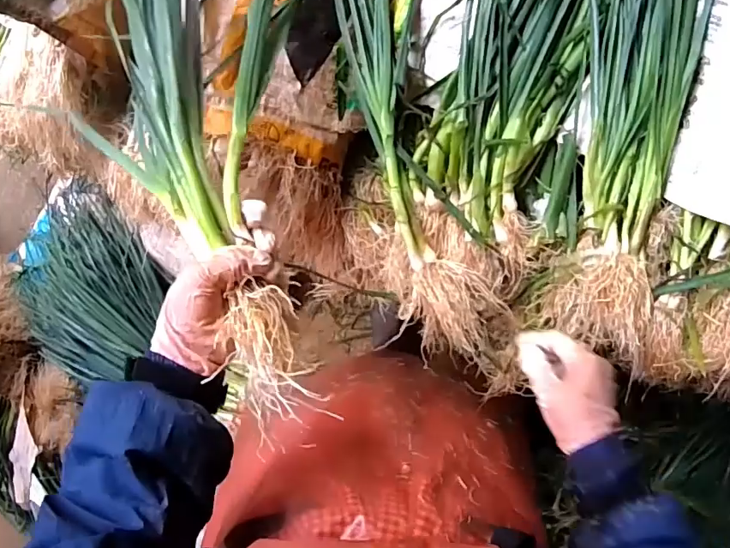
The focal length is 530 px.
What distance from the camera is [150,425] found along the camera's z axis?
12.37 inches

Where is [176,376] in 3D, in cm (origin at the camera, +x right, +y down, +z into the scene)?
(-13.4, 7.4, 35.0)

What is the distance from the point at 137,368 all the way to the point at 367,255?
1.294ft

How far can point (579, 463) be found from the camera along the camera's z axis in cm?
38.5

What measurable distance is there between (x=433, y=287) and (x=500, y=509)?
240mm

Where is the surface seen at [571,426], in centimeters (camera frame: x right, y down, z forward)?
(16.5, 13.2, 40.1)

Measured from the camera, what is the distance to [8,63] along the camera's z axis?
0.71 meters

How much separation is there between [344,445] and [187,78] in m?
0.37

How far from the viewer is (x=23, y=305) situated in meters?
1.17

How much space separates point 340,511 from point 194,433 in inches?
5.83

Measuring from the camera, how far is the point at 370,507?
41.3cm

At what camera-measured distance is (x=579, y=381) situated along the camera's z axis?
0.41m

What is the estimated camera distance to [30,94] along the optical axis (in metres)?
0.71

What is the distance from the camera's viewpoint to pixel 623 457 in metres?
0.37

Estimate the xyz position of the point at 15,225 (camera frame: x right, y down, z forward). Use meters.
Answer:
(-1.006, -0.091, 1.253)

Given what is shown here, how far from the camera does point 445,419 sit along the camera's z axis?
0.57 m
